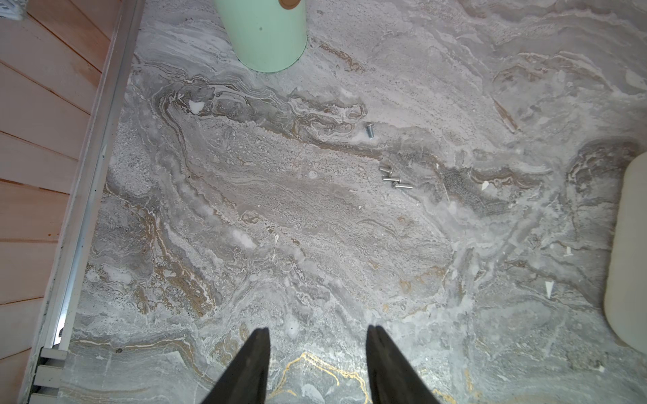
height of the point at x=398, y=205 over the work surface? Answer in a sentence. It's 0.000 m up.
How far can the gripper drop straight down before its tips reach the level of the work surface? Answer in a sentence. The tips are 0.175 m up.
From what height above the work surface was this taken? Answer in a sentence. The camera is at 0.277 m.
